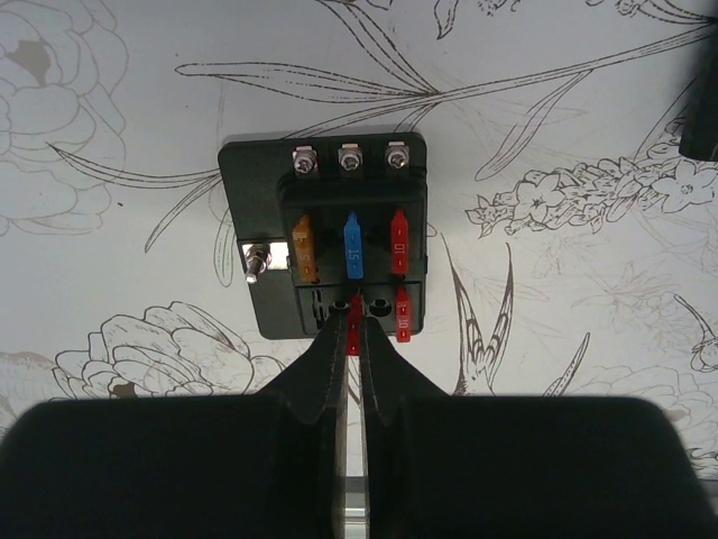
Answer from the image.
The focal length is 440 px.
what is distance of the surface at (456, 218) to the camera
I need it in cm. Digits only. 16.4
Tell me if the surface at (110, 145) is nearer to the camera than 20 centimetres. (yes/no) yes
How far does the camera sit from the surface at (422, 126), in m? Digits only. 0.145
